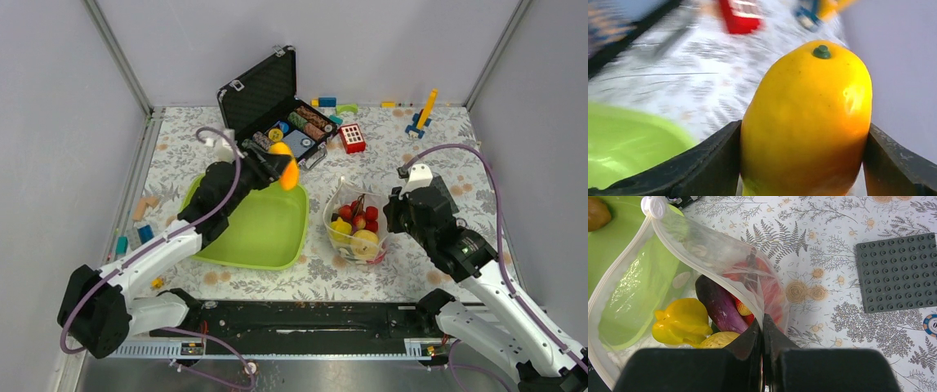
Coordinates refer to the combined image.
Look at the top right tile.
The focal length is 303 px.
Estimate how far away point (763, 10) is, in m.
0.59
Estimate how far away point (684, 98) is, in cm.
39.1
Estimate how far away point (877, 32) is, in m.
0.85
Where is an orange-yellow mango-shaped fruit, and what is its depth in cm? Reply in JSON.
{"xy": [805, 144], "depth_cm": 11.3}
